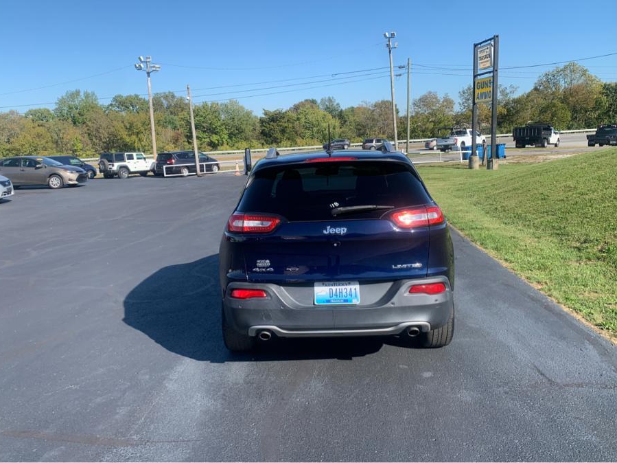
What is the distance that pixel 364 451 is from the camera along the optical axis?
299 centimetres

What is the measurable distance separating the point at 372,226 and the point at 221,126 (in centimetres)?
7730

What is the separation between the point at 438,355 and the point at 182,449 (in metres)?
2.31

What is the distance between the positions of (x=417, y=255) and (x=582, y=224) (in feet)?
20.8

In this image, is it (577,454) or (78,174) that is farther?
(78,174)

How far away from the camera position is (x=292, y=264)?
3.71 meters

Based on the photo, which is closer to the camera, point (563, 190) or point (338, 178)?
point (338, 178)

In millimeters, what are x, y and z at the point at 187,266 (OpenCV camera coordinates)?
(-1927, 550, 7868)

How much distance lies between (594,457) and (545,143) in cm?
4312

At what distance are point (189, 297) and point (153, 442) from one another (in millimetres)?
3182

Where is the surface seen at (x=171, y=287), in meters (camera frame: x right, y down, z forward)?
(-1.85, 0.76, 6.70)

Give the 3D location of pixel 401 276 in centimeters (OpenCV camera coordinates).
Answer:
(69, 34, 373)

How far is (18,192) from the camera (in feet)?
77.1

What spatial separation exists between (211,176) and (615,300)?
95.4 ft

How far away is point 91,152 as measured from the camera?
63089 millimetres

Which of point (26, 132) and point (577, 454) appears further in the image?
point (26, 132)

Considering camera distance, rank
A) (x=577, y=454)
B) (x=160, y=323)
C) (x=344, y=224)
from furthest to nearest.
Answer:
1. (x=160, y=323)
2. (x=344, y=224)
3. (x=577, y=454)

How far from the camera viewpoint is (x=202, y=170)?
35.6m

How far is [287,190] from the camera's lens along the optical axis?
4009 mm

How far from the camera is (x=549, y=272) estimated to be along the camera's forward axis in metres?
6.75

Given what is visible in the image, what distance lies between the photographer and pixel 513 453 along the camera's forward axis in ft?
9.64

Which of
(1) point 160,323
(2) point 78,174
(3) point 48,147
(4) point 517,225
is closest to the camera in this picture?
(1) point 160,323

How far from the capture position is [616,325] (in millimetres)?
4778
